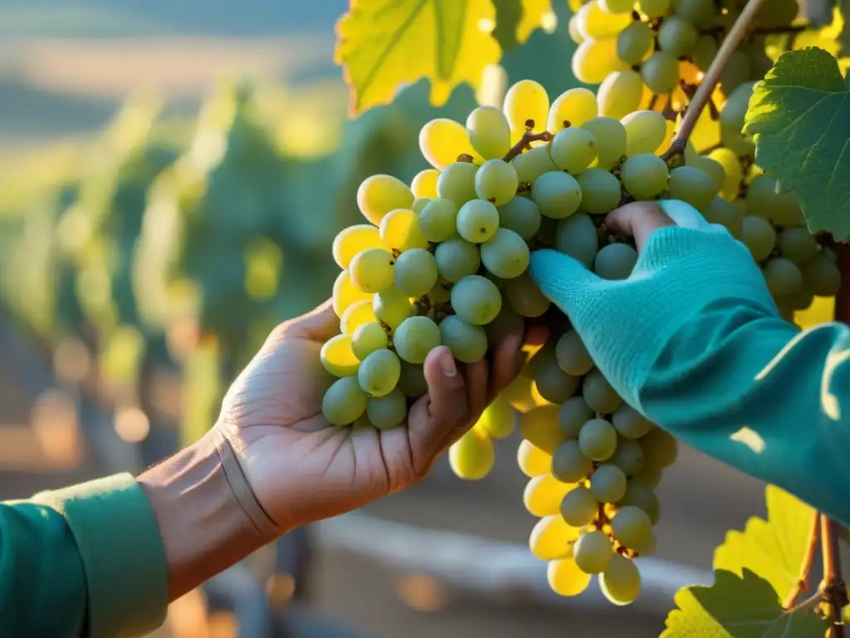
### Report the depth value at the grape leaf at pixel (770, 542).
66 cm

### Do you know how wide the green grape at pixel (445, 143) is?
2 cm

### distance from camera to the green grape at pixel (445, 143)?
59 cm

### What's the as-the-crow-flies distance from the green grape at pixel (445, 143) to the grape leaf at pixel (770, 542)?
24 cm

